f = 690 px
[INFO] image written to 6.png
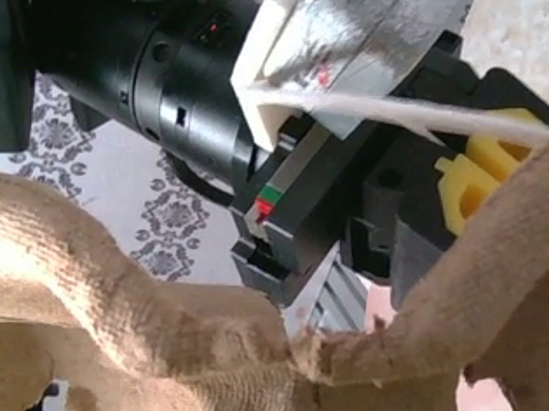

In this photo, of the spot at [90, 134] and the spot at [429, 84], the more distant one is the spot at [90, 134].
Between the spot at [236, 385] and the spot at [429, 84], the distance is 13.2 cm.
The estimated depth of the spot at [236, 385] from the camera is 7.0 cm.
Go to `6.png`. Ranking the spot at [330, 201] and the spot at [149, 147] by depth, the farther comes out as the spot at [149, 147].
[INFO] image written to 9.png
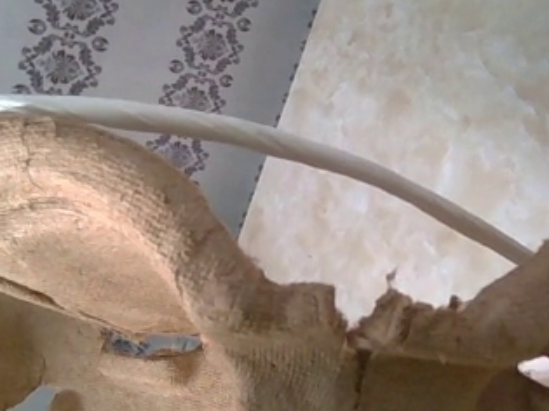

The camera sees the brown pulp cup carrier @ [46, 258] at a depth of 9.6 cm.
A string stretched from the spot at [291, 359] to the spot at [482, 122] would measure 43.3 cm.
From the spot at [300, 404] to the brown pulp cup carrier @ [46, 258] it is 4.3 cm.
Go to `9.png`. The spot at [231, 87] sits 73.0 cm from the camera.
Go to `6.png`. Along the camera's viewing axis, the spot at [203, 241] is 75.7 cm out.
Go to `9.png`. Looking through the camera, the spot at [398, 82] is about 55.9 cm away.
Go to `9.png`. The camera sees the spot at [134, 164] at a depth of 8.1 cm.
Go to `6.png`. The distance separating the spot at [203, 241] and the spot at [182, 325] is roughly 69.1 cm.
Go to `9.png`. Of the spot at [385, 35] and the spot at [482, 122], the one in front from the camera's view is the spot at [482, 122].
